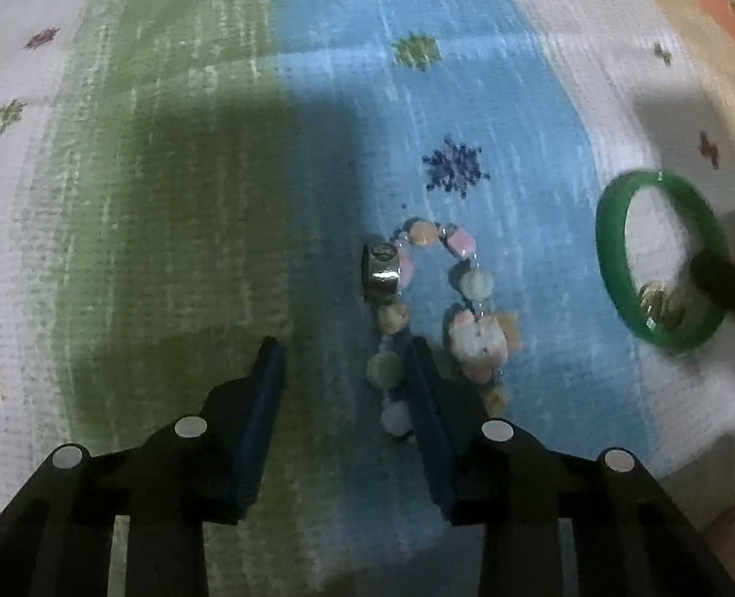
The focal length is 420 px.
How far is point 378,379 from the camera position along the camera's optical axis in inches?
4.70

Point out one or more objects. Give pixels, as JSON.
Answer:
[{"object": "green bangle", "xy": [618, 271]}, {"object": "pastel bead bracelet", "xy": [430, 305]}]

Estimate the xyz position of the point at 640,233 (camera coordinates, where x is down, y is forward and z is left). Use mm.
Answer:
(-21, 134, -105)

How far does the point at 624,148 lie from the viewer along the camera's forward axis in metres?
0.140

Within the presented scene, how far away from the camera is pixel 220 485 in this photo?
0.223ft

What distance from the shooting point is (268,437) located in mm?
93

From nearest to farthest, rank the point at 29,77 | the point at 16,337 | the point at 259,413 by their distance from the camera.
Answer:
the point at 259,413 < the point at 16,337 < the point at 29,77

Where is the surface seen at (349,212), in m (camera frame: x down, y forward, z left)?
(-0.027, 0.130, 0.006)

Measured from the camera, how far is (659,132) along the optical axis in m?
0.143

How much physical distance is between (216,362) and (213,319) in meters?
0.013

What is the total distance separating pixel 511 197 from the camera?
0.441 ft

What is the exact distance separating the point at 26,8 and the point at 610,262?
0.332 m

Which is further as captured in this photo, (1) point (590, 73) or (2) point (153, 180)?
(1) point (590, 73)

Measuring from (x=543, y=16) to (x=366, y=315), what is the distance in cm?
16.4

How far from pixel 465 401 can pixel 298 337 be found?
0.171 ft

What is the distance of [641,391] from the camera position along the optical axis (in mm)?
123

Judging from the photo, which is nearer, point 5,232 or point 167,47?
point 5,232

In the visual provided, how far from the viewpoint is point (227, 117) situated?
13.5 cm
